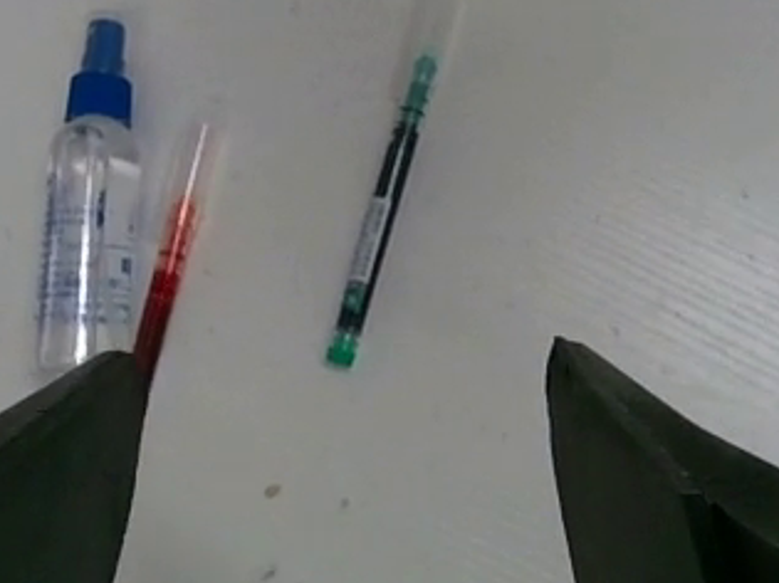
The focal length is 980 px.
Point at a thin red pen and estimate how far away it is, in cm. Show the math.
Location: (189, 196)
Opposite edges: (146, 370), (206, 118)
Apparent span = √((206 - 146)² + (370 - 118)²) = 259 px
Physical span ≈ 9.3 cm
Distance = focal length × physical span / apparent span = 980 × 9.3 / 259 = 35.2 cm
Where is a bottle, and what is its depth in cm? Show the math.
Location: (95, 174)
Opposite edges: (48, 194), (139, 199)
Apparent span = √((139 - 48)² + (199 - 194)²) = 91 px
Physical span ≈ 3.0 cm
Distance = focal length × physical span / apparent span = 980 × 3.0 / 91 = 32.3 cm
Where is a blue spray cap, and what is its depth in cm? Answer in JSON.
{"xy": [102, 92], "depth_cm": 34.1}
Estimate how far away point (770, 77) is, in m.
0.337
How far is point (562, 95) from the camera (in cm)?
34.4
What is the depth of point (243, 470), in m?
0.331
